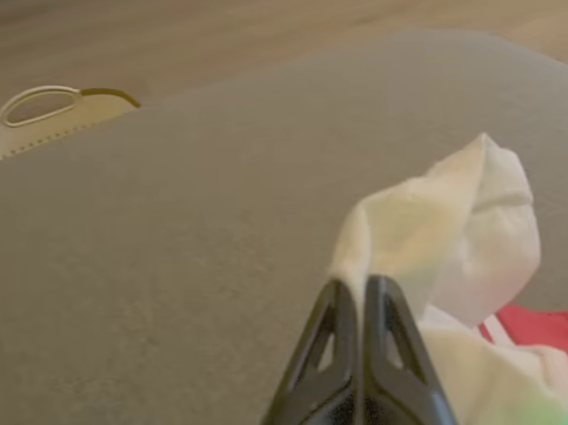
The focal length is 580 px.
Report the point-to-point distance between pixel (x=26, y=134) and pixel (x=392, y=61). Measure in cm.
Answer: 64.2 cm.
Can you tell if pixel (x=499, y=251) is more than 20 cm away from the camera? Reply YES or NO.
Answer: NO.
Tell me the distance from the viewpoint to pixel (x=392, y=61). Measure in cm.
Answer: 43.7 cm.
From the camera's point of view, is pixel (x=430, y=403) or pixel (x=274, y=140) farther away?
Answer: Pixel (x=274, y=140).
